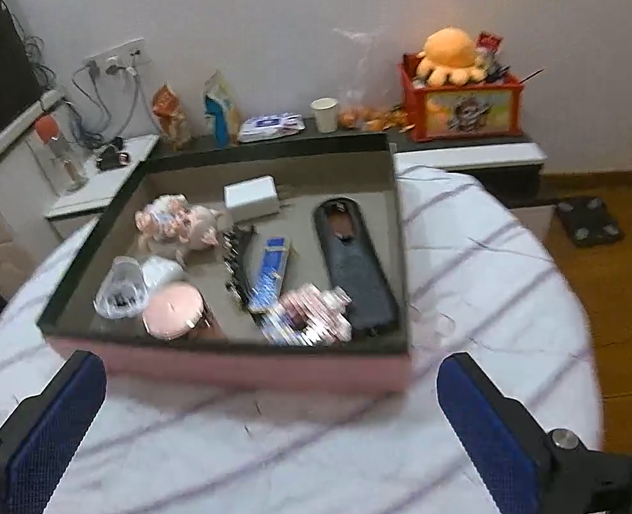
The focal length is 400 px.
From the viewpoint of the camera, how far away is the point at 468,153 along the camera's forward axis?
3.211 feet

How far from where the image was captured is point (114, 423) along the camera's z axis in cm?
25.2

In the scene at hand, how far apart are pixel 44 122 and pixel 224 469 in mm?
1130

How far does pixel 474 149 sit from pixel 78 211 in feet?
3.743

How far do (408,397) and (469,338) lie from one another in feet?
0.208

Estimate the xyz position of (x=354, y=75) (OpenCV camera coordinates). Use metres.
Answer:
(0.120, -0.511, 1.043)

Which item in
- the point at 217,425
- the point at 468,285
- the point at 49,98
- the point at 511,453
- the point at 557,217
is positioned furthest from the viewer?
the point at 557,217

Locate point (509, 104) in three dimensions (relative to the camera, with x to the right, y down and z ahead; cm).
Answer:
(54.3, -40.8, 94.5)

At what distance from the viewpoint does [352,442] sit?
0.229m

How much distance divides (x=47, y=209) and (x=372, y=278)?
45.93 inches

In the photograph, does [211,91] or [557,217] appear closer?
[211,91]

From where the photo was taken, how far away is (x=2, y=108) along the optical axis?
0.863 m

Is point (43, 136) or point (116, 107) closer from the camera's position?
point (43, 136)

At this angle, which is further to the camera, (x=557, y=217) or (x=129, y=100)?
(x=557, y=217)

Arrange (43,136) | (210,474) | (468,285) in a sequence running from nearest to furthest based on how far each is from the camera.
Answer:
(210,474), (468,285), (43,136)

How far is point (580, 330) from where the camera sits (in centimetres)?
25.4

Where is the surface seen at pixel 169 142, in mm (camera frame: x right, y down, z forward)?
(-468, -371, 1182)

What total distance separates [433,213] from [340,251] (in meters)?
0.103

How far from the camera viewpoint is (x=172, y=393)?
0.883 ft

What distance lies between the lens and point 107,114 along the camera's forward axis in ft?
3.906

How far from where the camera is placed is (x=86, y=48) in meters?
1.025

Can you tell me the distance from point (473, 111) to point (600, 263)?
0.723 meters

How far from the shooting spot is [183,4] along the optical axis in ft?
3.139
